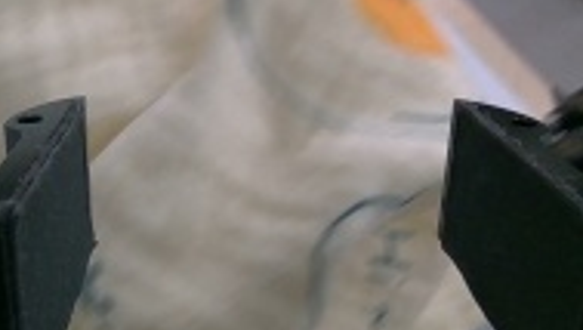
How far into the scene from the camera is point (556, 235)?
79 millimetres

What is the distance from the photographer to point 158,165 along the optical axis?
153 mm

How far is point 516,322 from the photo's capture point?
86 millimetres

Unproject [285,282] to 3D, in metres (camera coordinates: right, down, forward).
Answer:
(-0.002, 0.025, 0.148)

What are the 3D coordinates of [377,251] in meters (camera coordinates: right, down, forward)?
(0.019, 0.019, 0.155)

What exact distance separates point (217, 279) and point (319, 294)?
0.87 inches

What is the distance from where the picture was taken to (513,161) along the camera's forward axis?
8.8cm

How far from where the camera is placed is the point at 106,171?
0.150 m

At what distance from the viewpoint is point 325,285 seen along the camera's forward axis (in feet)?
0.490

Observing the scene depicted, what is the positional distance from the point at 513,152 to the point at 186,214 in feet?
0.270

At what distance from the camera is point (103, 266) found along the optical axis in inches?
5.73

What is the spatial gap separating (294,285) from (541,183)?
76mm

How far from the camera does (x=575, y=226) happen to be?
7.6 cm

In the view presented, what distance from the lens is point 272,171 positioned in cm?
16.1

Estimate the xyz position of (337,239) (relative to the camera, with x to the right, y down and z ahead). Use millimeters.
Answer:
(10, 16, 153)
